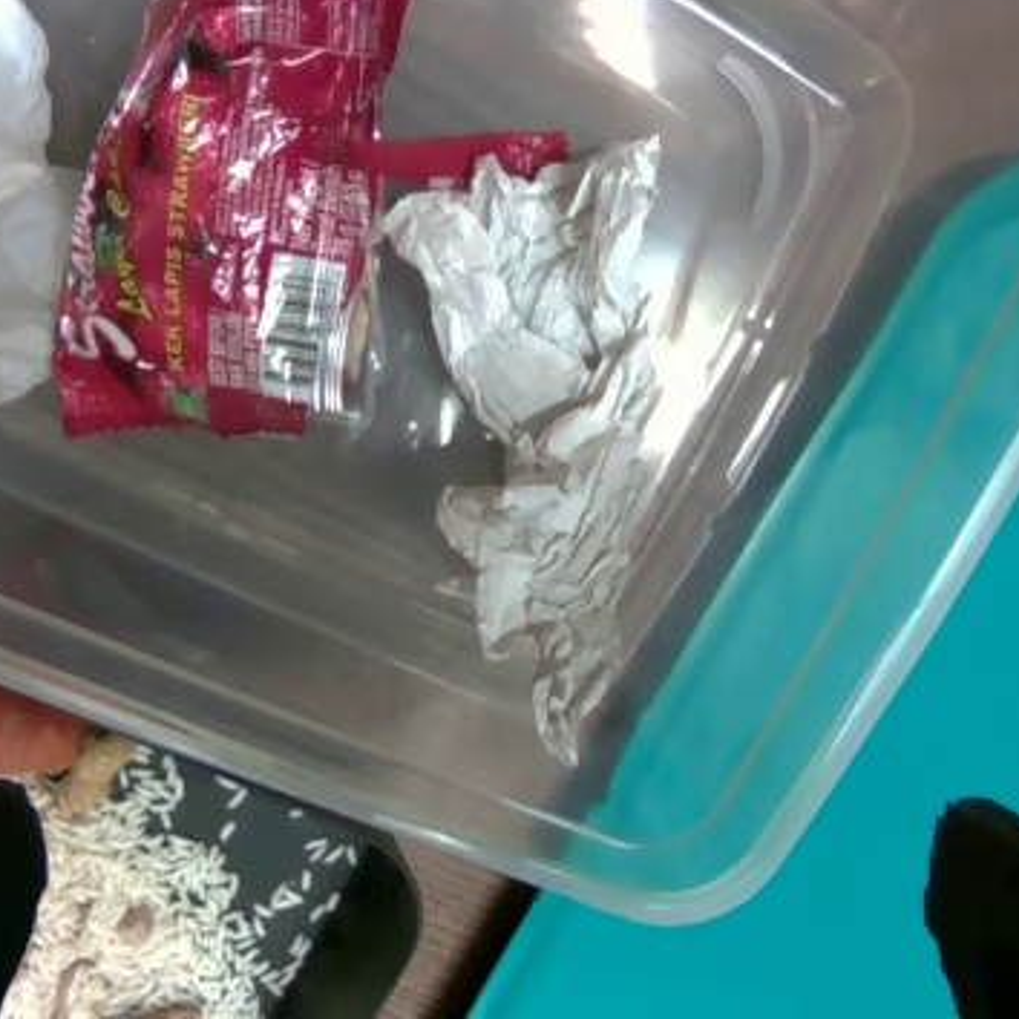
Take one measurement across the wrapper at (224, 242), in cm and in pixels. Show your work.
Actual size: about 10.5 cm
Endpoints: (63, 430), (396, 44)
Apparent size = sqrt((396 - 63)^2 + (430 - 44)^2) = 510 px
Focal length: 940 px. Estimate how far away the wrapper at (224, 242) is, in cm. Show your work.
Depth = focal length * actual size / apparent size = 940 * 10.5 / 510 = 19.4 cm
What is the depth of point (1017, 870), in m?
0.081
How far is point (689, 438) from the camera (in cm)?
24.4
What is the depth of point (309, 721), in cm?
24.1
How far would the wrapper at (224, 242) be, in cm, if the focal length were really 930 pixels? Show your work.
Depth = focal length * actual size / apparent size = 930 * 10.5 / 510 = 19.1 cm
